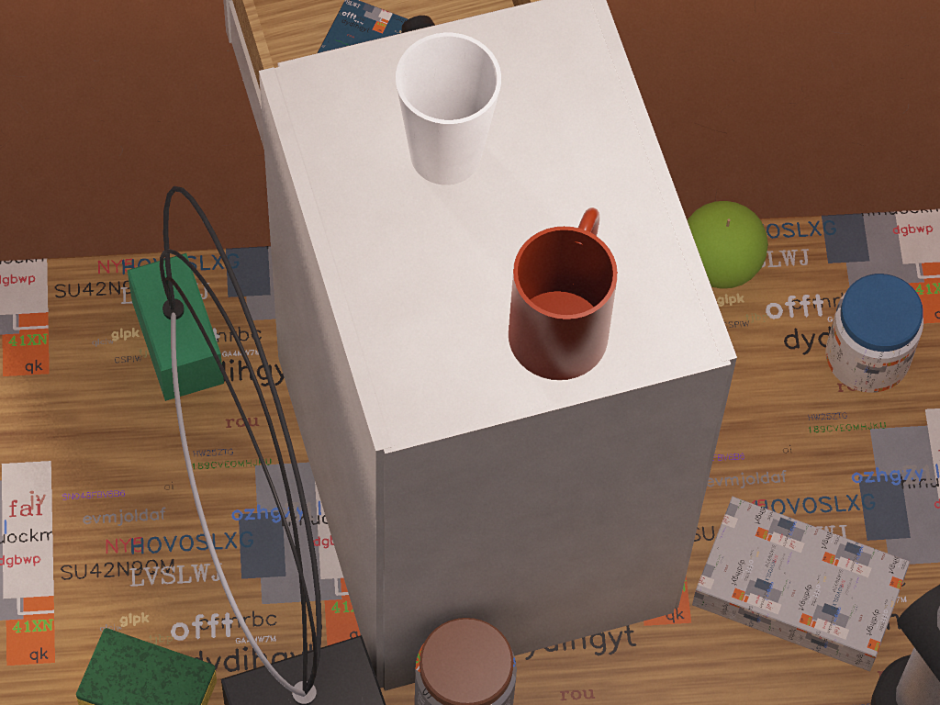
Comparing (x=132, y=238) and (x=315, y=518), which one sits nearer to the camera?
(x=315, y=518)

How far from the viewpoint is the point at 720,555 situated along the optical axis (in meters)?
2.660

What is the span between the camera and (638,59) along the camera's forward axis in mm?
2959

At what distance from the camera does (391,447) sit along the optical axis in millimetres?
2201

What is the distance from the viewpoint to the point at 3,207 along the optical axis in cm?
312.3

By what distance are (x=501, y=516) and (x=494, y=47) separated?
351mm

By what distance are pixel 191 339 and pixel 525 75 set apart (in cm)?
50.3

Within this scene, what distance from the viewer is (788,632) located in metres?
2.650

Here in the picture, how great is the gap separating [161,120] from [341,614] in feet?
1.900

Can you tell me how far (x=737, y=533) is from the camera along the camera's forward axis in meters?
2.670

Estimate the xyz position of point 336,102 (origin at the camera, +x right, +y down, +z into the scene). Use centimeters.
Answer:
(-9.8, -18.4, 232.1)

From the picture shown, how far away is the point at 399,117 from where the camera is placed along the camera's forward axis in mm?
2317

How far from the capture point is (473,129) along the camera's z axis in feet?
7.259

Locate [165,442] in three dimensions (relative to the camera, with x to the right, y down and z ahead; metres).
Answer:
(-0.264, 0.078, 2.734)

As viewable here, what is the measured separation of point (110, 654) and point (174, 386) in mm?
229

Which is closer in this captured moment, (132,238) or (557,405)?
(557,405)

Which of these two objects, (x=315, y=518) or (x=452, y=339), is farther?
(x=315, y=518)
